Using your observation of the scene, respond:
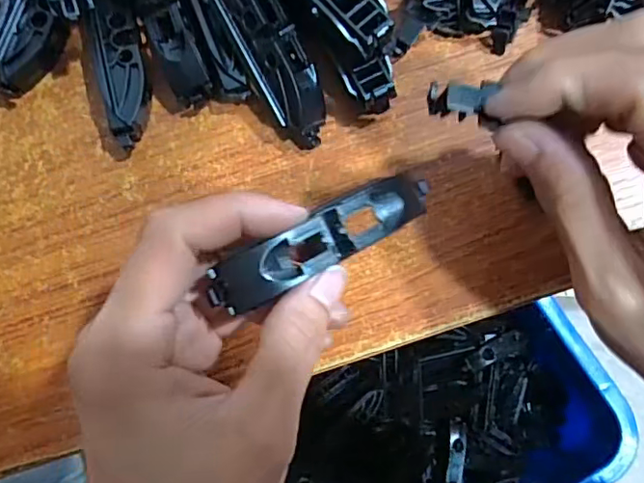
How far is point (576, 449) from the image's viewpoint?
0.54 meters

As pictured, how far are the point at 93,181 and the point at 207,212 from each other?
0.359 ft

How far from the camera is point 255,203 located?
16.0cm

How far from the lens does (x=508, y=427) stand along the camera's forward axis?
53.9cm

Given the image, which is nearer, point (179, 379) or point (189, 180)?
point (179, 379)

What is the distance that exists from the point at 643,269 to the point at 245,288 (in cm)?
10.7

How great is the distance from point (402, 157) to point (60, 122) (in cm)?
14.6

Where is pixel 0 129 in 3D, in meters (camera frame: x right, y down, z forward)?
(-0.138, -0.048, 0.245)

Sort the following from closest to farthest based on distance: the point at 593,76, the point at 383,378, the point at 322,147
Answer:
1. the point at 593,76
2. the point at 322,147
3. the point at 383,378

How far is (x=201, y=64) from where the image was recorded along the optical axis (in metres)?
0.22

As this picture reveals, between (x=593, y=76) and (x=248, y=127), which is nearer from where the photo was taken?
(x=593, y=76)

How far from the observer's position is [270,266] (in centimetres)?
16.3

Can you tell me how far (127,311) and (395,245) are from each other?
0.376 feet

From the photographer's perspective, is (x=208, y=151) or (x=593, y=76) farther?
(x=208, y=151)

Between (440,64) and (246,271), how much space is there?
12.9 cm

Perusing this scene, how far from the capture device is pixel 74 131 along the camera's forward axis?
0.24 metres

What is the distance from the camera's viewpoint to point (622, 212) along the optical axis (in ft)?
0.51

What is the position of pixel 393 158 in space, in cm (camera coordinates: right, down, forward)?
(2.9, -3.3, 23.1)

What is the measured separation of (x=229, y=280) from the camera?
0.16 m

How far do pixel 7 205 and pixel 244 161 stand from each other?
0.10 m

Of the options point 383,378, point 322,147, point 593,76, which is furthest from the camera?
point 383,378

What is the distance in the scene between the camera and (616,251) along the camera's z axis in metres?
0.15

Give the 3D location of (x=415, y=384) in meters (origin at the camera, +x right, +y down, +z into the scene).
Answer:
(0.086, 0.131, 0.524)
